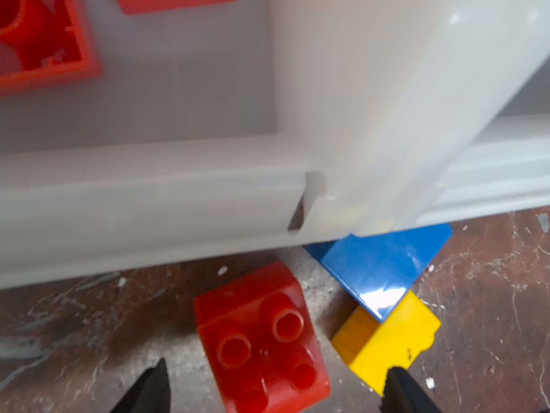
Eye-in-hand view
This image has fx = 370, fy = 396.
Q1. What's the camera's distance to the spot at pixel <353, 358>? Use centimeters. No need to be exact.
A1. 13 centimeters

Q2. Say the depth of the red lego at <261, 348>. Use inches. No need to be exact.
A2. 4 inches

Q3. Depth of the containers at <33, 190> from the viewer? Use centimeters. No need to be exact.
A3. 7 centimeters

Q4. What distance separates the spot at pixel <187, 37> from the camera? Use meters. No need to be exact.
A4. 0.11 meters

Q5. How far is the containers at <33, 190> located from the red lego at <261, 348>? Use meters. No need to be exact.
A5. 0.07 meters

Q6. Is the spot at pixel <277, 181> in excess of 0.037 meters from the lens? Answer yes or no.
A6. yes

